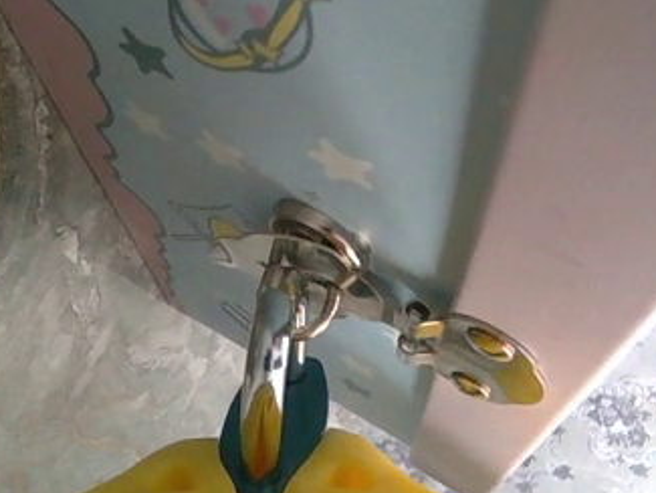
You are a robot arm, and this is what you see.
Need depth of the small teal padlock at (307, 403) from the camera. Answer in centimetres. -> Roughly 9.1 cm from the viewpoint.
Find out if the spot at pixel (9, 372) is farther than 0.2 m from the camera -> No
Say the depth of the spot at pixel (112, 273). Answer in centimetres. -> That's 14.2 cm.
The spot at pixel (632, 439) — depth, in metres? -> I'd estimate 0.644 m.
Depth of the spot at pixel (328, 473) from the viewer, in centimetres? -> Approximately 8.3 cm.
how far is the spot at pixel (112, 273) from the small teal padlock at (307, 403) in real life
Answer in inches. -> About 2.5 in, straight-line.
